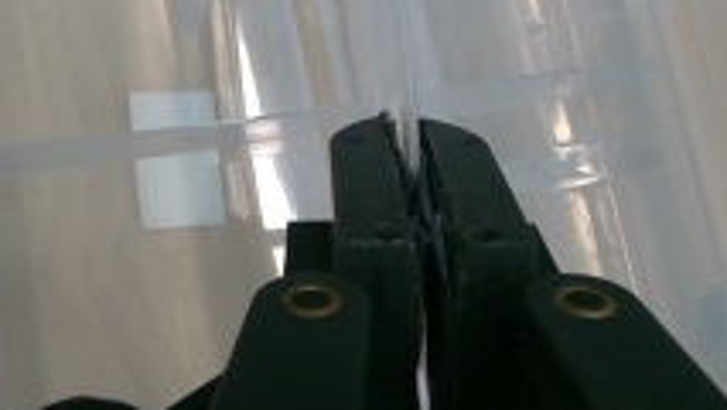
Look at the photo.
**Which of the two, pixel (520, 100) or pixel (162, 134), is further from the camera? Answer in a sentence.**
Pixel (520, 100) is more distant.

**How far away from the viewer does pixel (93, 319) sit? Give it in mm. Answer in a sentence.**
It's roughly 264 millimeters from the lens.

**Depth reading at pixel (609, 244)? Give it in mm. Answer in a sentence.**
The depth is 338 millimeters.

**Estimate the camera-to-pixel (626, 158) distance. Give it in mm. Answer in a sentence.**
It's 346 millimeters away.

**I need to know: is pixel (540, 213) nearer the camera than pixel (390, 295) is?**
No

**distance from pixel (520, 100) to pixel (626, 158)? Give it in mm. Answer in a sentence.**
My estimate is 59 millimeters.

